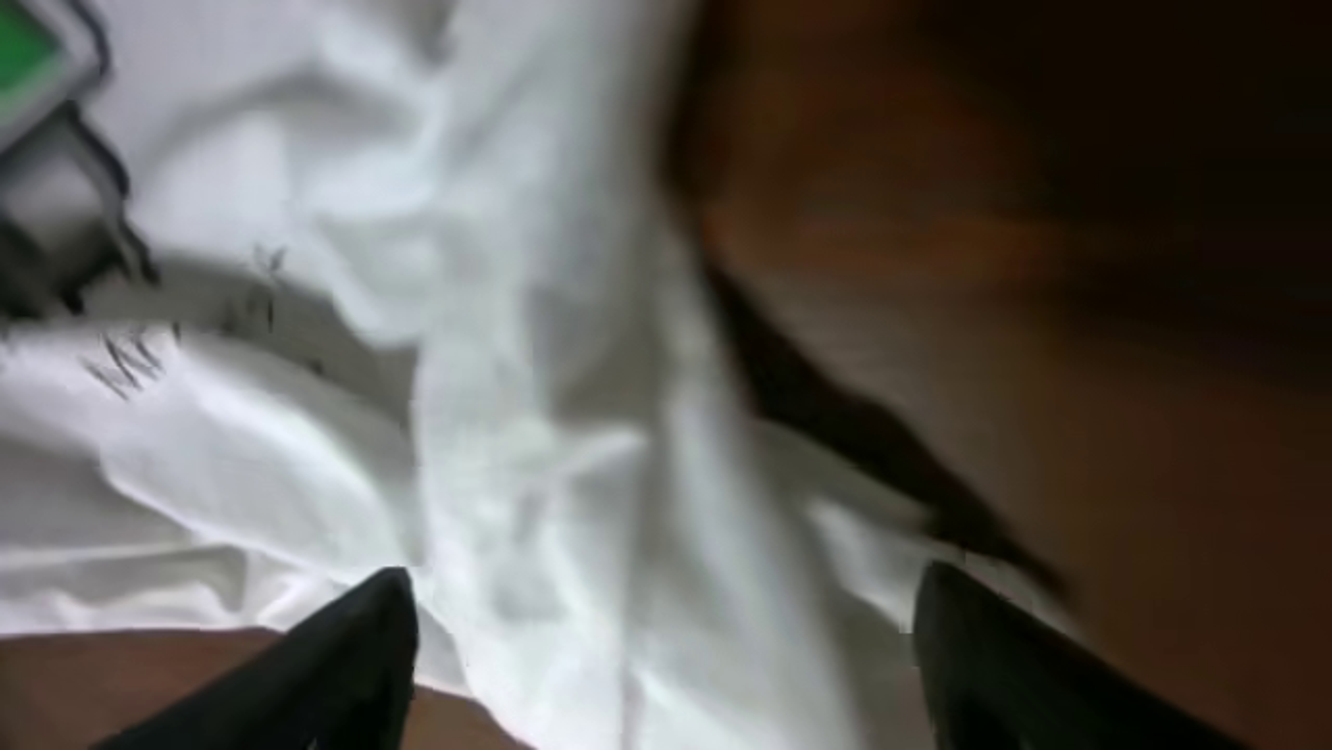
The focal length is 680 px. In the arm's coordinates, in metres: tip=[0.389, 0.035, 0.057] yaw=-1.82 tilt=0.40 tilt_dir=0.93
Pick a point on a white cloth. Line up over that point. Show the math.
White cloth: pixel (325, 342)
Where the gripper would land: (742, 488)
Gap right in the picture ~ -0.122 m
Gap up in the picture ~ 0.015 m
Picture right, in the arm's axes = (cos(yaw), sin(yaw)) = (cos(-1.82), sin(-1.82)) = (-0.247, -0.969)
Picture up, in the arm's axes = (-sin(yaw), cos(yaw)) = (0.969, -0.247)
Move = gap right * picture right + gap up * picture up = -0.122 * (-0.247, -0.969) + 0.015 * (0.969, -0.247) = (0.045, 0.115) m
Goal = tip + move = (0.389, 0.035) + (0.045, 0.115) = (0.434, 0.150) m
Length of the move = sqrt(0.045**2 + 0.115**2) = 0.123 m
Lined up before the move (within 0.02 m)? 0.123 >= 0.02, so no
